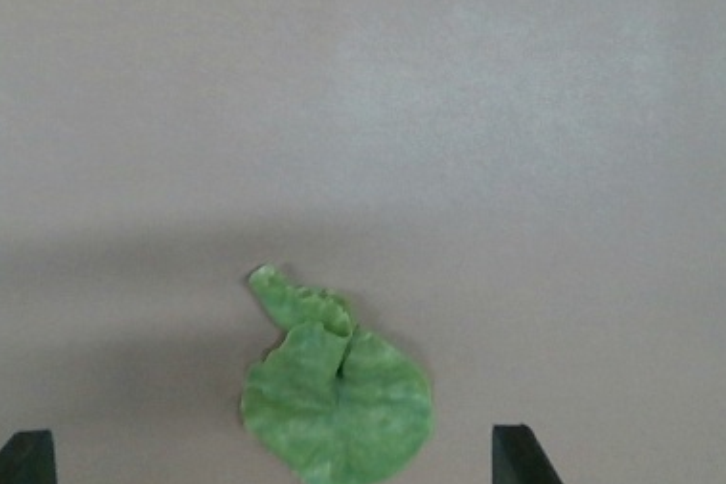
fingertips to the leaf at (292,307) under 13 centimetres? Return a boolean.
false
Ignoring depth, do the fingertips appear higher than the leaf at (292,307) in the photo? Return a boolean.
false
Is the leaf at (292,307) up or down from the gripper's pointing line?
down
